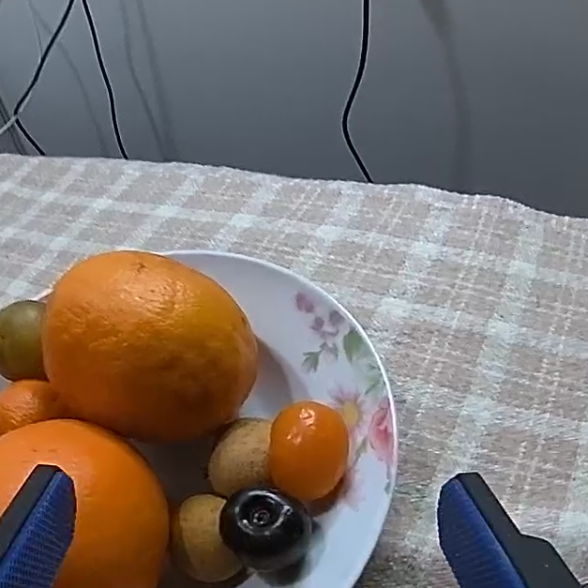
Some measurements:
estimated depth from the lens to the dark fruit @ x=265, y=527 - 142 mm
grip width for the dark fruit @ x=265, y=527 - 24 mm
